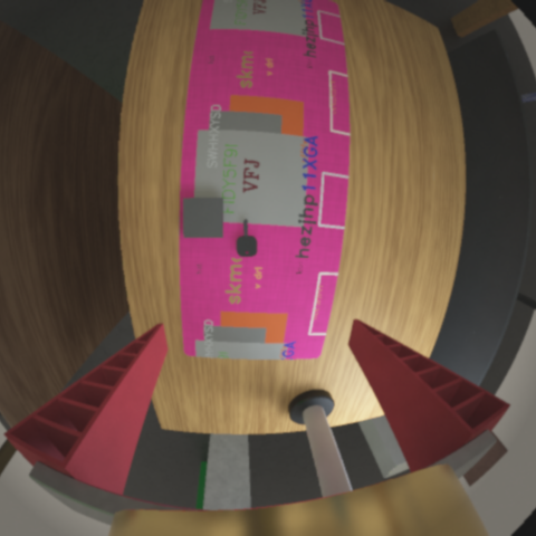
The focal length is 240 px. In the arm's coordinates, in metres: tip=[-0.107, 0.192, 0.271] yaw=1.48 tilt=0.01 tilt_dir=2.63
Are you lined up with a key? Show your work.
Key: pixel (247, 242)
Spot straight below the gripper: (247, 251)
Gap right in the picture ≈ 0.000 m
Gap up in the picture ≈ 0.012 m
Picture right, in the arm's axes = (cos(yaw), sin(yaw)) = (cos(1.48), sin(1.48)) = (0.091, 0.996)
Picture up, in the arm's axes = (-sin(yaw), cos(yaw)) = (-0.996, 0.091)
Move = gap right × picture right + gap up × picture up = 0.000 × (0.091, 0.996) + 0.012 × (-0.996, 0.091) = (-0.012, 0.001) m
Target = tip + move = (-0.107, 0.192) + (-0.012, 0.001) = (-0.119, 0.193) m
Length of the move = √((-0.012)² + 0.001²) = 0.012 m
Lined up (within 0.02 m)? 0.012 < 0.02, so yes
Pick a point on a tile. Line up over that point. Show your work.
Tile: pixel (202, 217)
Spot straight below the gripper: (247, 251)
Gap right in the picture ≈ -0.055 m
Gap up in the picture ≈ 0.046 m
Picture right, in the arm's axes = (cos(yaw), sin(yaw)) = (cos(1.48), sin(1.48)) = (0.091, 0.996)
Picture up, in the arm's axes = (-sin(yaw), cos(yaw)) = (-0.996, 0.091)
Move = gap right × picture right + gap up × picture up = -0.055 × (0.091, 0.996) + 0.046 × (-0.996, 0.091) = (-0.051, -0.051) m
Target = tip + move = (-0.107, 0.192) + (-0.051, -0.051) = (-0.158, 0.141) m
Length of the move = √((-0.051)² + (-0.051)²) = 0.072 m
Lined up before moving (within 0.02 m)? 0.072 ≥ 0.02, so no
